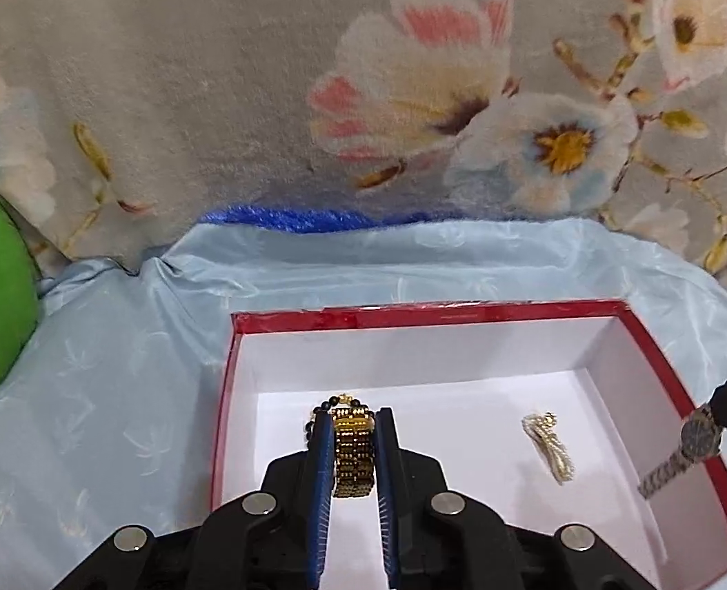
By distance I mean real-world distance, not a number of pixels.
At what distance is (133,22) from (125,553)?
36.5cm

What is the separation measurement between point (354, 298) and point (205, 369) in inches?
6.18

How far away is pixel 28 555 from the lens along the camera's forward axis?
0.197 meters

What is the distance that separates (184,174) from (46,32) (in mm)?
206

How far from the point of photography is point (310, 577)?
62 millimetres

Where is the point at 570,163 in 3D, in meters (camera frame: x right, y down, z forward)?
(0.223, -0.144, 0.404)

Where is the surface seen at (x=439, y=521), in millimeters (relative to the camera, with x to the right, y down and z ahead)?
(14, 42, 70)

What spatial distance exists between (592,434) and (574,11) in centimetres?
37.2

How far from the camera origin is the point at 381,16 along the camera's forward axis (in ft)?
0.938

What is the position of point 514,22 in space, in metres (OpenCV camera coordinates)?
(0.129, -0.231, 0.289)

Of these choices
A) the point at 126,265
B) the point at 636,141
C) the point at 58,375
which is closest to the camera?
the point at 58,375

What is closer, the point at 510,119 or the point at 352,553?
the point at 352,553

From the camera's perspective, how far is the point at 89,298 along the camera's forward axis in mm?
398

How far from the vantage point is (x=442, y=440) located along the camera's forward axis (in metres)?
0.318

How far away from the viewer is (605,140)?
14.99 inches

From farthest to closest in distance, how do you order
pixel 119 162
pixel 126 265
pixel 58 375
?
pixel 126 265
pixel 119 162
pixel 58 375

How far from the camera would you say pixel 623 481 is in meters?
0.283

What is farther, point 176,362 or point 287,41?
point 176,362

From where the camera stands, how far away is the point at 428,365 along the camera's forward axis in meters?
0.343

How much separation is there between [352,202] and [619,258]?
1.039ft

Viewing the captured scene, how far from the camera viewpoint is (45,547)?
0.678ft

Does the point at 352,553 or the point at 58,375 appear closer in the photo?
the point at 352,553

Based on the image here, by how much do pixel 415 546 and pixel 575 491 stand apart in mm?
288
